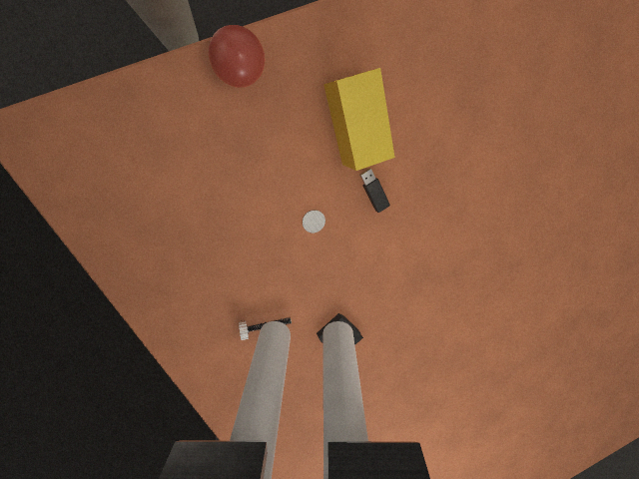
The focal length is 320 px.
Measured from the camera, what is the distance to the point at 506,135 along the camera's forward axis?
1.132 ft

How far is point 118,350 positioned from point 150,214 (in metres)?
0.70

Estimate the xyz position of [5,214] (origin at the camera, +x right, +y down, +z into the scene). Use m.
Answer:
(-0.624, -0.051, 0.635)

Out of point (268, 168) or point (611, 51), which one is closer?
point (268, 168)

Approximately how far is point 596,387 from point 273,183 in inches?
28.36

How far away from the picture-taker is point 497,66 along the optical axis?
31.4 cm

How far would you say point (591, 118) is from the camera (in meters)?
0.37

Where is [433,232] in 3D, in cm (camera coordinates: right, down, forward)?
(13.0, -0.9, 36.4)

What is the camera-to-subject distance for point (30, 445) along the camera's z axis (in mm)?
489

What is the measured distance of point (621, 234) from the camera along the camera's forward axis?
458 mm

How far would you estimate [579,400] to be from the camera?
599 millimetres

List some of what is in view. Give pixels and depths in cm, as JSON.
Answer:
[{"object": "plug", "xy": [374, 191], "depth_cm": 31.5}, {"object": "block", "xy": [360, 119], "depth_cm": 26.0}, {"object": "bolt", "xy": [257, 326], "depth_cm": 33.1}, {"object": "ball", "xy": [237, 56], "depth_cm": 21.6}, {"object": "coin", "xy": [314, 221], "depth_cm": 31.6}]

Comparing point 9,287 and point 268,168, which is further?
point 9,287

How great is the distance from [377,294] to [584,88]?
1.057 feet

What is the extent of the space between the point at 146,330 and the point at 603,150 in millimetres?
559

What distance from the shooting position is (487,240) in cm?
39.2

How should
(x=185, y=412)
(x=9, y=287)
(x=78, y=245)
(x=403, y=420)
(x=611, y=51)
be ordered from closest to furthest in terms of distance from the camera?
(x=78, y=245) → (x=611, y=51) → (x=403, y=420) → (x=9, y=287) → (x=185, y=412)

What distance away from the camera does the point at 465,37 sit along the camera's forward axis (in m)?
0.29
